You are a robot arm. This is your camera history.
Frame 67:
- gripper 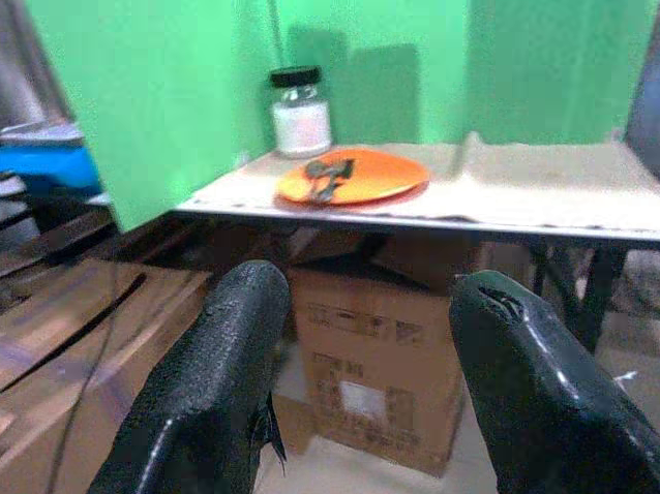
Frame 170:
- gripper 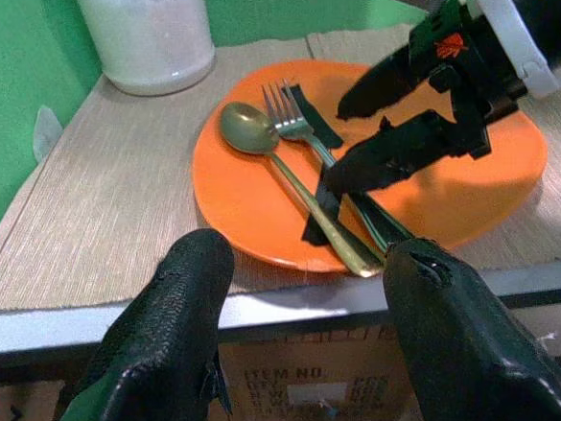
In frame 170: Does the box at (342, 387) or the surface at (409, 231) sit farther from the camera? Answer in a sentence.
The box at (342, 387), it's more distant.
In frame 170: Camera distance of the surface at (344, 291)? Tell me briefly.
Maybe 8.0 inches.
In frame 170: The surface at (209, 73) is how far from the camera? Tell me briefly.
14.7 inches from the camera.
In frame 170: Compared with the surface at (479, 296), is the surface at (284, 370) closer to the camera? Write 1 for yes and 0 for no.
0
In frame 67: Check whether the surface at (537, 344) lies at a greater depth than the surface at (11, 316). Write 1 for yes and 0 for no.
0
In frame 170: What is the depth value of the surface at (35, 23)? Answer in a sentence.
The surface at (35, 23) sits about 11.3 inches away.
